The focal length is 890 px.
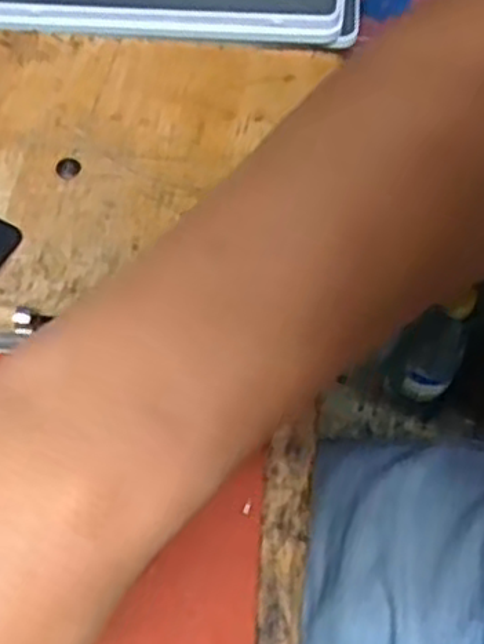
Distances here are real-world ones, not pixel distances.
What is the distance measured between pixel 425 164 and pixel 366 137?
0.017 meters

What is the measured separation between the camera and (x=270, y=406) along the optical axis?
21.4 centimetres

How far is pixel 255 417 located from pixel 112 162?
200mm

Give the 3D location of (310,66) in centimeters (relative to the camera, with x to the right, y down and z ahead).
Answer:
(3.2, -11.8, 40.8)

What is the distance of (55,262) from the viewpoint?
35.8 centimetres

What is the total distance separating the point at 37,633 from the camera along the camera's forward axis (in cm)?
19.2

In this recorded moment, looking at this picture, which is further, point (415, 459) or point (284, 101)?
point (415, 459)

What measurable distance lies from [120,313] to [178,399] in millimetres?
25

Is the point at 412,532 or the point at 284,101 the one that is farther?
the point at 412,532

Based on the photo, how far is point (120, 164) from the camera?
38.1 cm

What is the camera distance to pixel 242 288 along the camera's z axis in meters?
0.217

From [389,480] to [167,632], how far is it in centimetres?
23.7

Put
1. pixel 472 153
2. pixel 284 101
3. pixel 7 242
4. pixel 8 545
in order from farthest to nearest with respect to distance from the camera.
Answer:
pixel 284 101 > pixel 7 242 > pixel 472 153 > pixel 8 545

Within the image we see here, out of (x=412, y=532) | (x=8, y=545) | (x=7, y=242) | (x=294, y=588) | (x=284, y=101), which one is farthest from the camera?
(x=412, y=532)

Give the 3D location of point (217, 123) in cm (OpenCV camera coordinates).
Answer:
(-1.1, -8.8, 39.0)

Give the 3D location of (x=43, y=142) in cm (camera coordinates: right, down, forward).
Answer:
(-8.8, -7.9, 38.5)

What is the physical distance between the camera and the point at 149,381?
0.204 meters

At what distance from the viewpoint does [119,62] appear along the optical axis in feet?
1.334

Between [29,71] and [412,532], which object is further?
[412,532]

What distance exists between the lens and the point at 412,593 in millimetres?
461

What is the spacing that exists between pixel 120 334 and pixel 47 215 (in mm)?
175

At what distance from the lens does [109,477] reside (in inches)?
7.80

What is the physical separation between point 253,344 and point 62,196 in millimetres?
188
